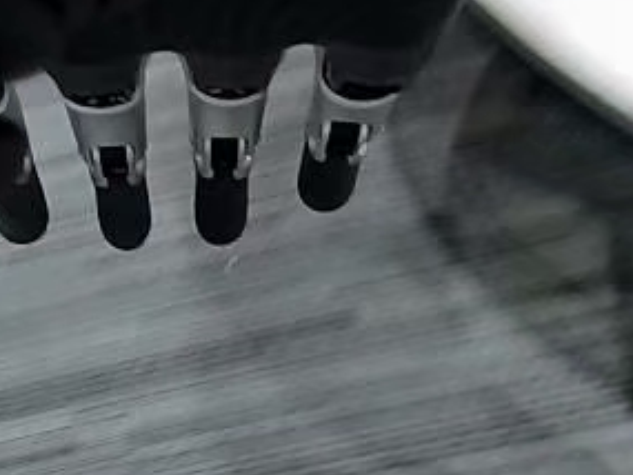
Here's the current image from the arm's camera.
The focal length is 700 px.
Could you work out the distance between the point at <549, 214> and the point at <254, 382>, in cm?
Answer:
~29.0 centimeters
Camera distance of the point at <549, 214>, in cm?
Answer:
~64.5 centimeters
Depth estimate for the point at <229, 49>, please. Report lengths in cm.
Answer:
~8.8 centimeters
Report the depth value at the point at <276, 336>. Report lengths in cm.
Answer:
~62.2 centimeters
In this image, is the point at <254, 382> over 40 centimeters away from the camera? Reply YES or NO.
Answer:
YES
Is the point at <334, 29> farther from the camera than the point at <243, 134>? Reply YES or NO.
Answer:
NO
